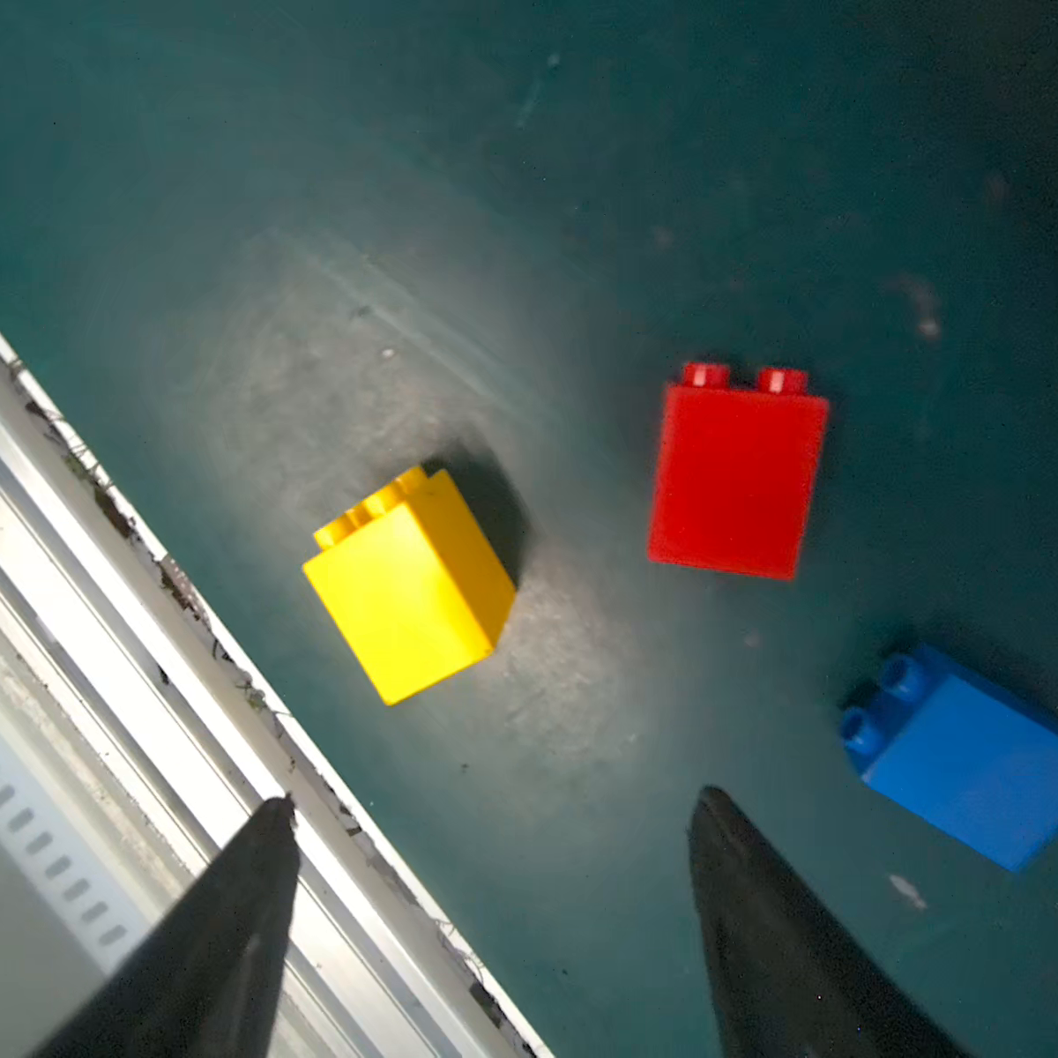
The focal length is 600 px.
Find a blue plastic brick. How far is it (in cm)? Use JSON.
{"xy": [955, 747], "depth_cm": 13.5}
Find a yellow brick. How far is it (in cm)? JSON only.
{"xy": [408, 578], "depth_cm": 13.5}
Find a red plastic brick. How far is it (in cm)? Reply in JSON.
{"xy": [743, 438], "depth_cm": 12.9}
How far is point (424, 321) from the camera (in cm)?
15.3
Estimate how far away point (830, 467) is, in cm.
14.0
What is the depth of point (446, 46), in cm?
13.7
